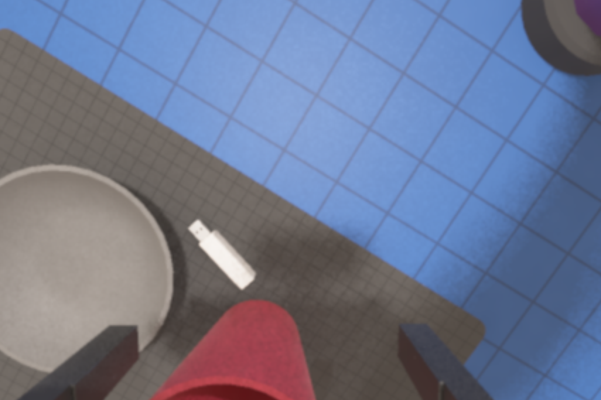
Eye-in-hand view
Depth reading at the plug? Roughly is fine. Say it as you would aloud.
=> twenty centimetres
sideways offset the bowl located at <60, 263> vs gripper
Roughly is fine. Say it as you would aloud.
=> fifteen centimetres left
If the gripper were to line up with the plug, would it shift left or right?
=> left
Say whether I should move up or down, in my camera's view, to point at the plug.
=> up
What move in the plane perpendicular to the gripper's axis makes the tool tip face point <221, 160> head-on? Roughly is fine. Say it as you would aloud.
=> four centimetres left; seven centimetres up
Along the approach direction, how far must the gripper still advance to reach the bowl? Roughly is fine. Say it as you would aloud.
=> nine centimetres
